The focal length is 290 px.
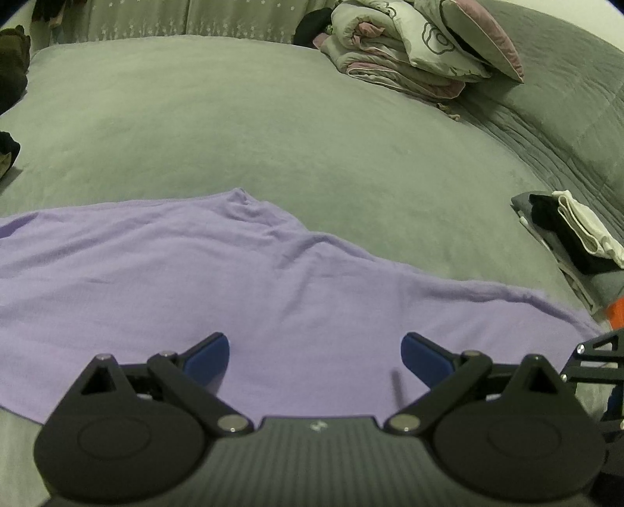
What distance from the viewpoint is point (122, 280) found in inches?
5.93

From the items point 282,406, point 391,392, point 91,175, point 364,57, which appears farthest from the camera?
point 364,57

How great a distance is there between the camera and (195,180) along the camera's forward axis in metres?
0.24

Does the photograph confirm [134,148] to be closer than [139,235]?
No

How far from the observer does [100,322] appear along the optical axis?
130 millimetres

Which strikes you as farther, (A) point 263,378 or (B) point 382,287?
(B) point 382,287

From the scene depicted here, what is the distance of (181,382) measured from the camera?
74 millimetres

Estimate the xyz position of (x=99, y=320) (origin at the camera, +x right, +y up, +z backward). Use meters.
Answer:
(-0.124, -0.029, -0.130)

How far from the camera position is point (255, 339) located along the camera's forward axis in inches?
6.17

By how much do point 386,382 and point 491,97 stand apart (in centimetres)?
111.5

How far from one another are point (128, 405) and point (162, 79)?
593 mm

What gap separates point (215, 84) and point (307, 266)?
0.45 m

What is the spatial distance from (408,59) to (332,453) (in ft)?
3.64

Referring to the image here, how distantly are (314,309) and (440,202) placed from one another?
25.3cm

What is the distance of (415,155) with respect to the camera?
433 mm

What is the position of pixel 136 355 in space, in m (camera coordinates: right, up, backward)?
(-0.095, -0.045, -0.128)

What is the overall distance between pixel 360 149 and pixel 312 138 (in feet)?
0.23

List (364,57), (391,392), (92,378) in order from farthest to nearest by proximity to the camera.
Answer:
(364,57)
(391,392)
(92,378)

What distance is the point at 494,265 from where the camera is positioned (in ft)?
0.96

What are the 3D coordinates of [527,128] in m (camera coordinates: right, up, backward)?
(0.695, 0.470, -0.695)

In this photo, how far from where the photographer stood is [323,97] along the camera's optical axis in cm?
52.0

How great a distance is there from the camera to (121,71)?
431 millimetres

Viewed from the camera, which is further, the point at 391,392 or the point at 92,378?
the point at 391,392
